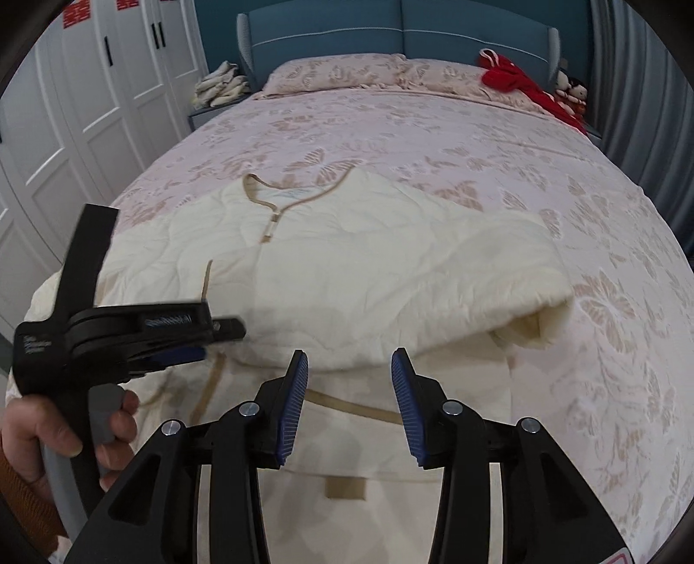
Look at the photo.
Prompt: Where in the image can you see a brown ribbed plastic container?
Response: The camera can't see the brown ribbed plastic container from here.

Prompt: Looking at this photo, is the spot at pixel <337, 312> farther from the camera than the spot at pixel <303, 364>? Reply YES or NO.
Response: YES.

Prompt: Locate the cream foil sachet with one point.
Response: This photo doesn't show any cream foil sachet.

Prompt: Is there a bed in view? Reply YES or NO.
Response: YES.

Prompt: How far from the camera would you say the spot at pixel <422, 431> is? In cm, please.
Response: 7.0 cm.

